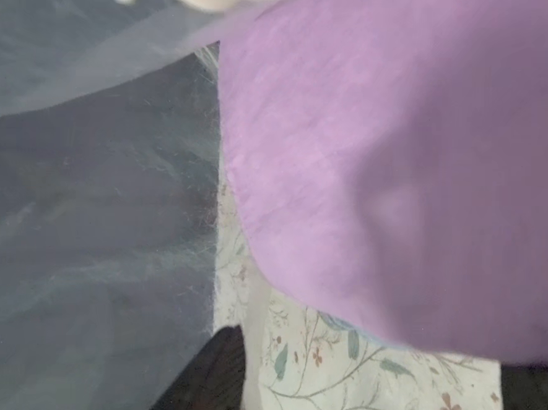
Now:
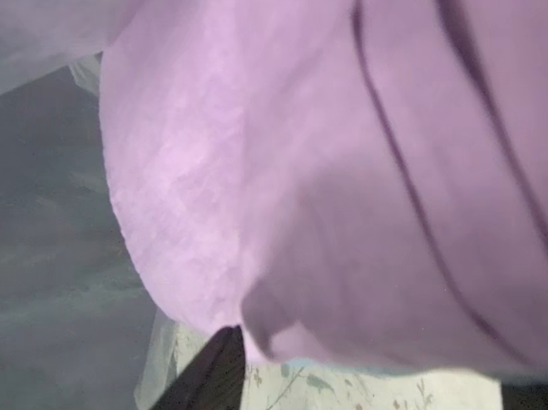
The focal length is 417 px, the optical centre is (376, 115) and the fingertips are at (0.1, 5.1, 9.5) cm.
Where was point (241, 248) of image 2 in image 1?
[417, 226]
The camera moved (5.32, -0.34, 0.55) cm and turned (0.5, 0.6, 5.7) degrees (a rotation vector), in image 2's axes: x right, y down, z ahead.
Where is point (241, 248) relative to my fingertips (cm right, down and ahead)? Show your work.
Same point in image 1: (417, 226)
Lens distortion: small
Without the rotation = (417, 226) rotated by (-0.5, -0.6, -5.7) degrees = (424, 225)
Disparity in x = 424 − 241 = 183 px
Pixels from centre = 424 − 376 = 48 px
Depth = (focal length × move right − pixels from centre × move ahead) ÷ disparity = (417 × 5.32 − 48 × 0.55) ÷ 183 = (2218.44 − 26.4) ÷ 183 = 2192.04 ÷ 183 = 12.0 cm
Right of the camera ≈ -3.9 cm
Down from the camera ≈ 3.6 cm
Offset = (right, down, depth) − fingertips = (-3.9, 3.6, 12.0) − (0.1, 5.1, 9.5) = (-4.0, -1.5, 2.5) cm
Is that point where the fingertips would close? no
